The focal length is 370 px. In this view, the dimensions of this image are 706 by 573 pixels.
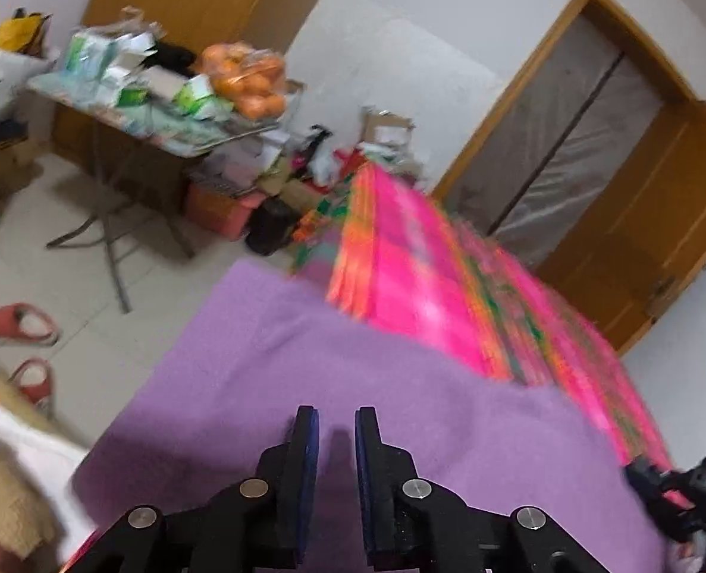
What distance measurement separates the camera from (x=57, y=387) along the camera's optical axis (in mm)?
639

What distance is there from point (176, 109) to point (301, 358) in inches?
33.77

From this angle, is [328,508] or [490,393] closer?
[328,508]

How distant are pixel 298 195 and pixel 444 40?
99.2 cm

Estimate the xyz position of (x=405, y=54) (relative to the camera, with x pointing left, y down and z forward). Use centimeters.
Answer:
(-24.2, -106.2, 141.8)

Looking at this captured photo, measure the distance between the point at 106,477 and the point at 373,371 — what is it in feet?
0.419

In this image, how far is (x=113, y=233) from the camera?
3.691ft

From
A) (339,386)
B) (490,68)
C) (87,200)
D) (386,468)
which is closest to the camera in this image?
(386,468)

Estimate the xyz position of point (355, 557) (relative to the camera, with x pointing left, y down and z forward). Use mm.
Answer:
(-2, 90, 98)

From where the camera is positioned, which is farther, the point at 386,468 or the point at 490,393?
the point at 490,393

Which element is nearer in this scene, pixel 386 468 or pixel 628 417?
pixel 386 468

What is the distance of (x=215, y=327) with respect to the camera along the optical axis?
13.9 cm

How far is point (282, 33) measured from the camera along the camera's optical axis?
1284 mm

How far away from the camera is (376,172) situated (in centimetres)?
59.8

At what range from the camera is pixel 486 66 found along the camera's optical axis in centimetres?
137.9

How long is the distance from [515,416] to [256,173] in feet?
4.687

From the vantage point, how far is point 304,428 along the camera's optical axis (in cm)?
10.2

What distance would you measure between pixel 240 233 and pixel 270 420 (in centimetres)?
146.7

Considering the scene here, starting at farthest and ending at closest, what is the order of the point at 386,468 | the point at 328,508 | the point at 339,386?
the point at 339,386, the point at 328,508, the point at 386,468

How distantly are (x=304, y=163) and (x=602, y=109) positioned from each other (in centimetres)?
168.9

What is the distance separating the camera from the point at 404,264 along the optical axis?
34.2cm

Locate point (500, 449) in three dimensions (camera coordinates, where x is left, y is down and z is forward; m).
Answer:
(-0.084, 0.090, 0.181)

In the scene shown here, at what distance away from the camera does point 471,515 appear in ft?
0.220
